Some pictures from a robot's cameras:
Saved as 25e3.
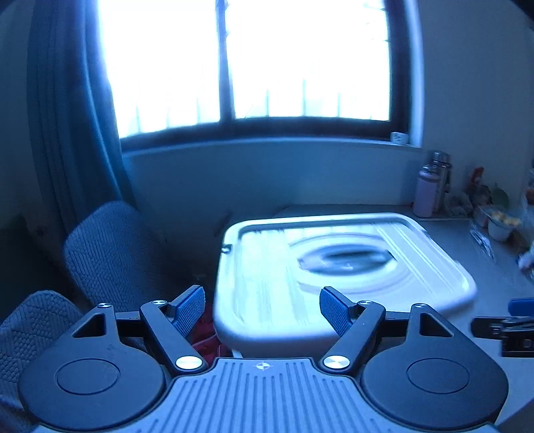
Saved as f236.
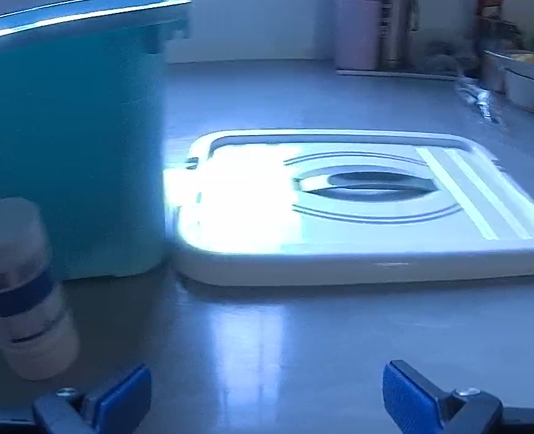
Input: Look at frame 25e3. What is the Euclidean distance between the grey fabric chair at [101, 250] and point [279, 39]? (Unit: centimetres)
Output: 96.9 cm
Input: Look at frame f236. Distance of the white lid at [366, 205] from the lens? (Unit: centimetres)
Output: 34.4 cm
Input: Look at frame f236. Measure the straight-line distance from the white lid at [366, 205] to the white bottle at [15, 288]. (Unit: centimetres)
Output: 25.5 cm
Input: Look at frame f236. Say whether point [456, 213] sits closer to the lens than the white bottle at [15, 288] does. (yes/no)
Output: no
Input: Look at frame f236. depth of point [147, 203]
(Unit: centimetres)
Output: 26.4 cm
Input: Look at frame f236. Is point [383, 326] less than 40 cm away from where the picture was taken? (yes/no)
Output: yes
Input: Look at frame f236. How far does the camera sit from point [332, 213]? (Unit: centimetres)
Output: 33.3 cm
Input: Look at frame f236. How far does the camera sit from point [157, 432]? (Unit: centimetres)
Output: 19.4 cm
